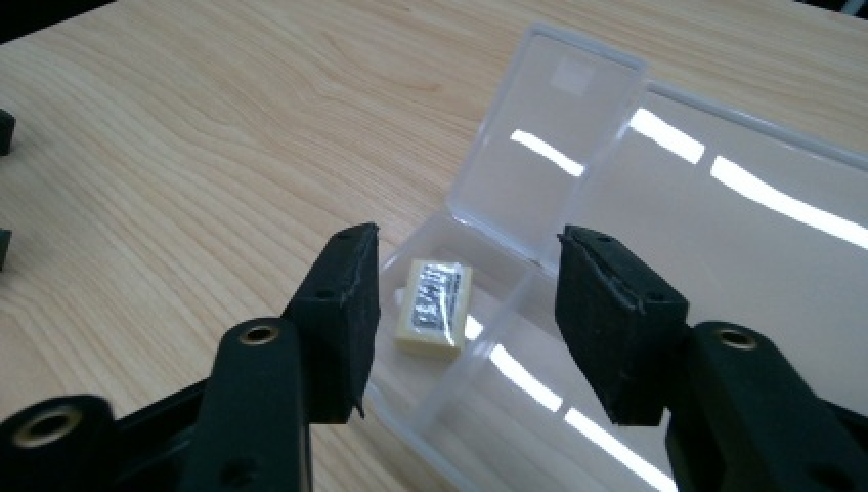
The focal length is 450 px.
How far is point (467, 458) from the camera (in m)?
0.14
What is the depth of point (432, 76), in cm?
26.2
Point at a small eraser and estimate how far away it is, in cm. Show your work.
Pixel: (428, 333)
Endpoints: (427, 353), (439, 263)
Size in pixels = √((439 - 427)² + (353 - 263)²) = 91 px
True size ≈ 3.3 cm
Depth = focal length × true size / size in pixels = 450 × 3.3 / 91 = 16.3 cm
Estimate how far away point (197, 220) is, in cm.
19.7
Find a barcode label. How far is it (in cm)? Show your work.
Pixel: (439, 275)
Endpoints: (430, 329), (442, 265)
Size in pixels = √((442 - 430)² + (329 - 265)²) = 65 px
True size ≈ 2.4 cm
Depth = focal length × true size / size in pixels = 450 × 2.4 / 65 = 16.6 cm
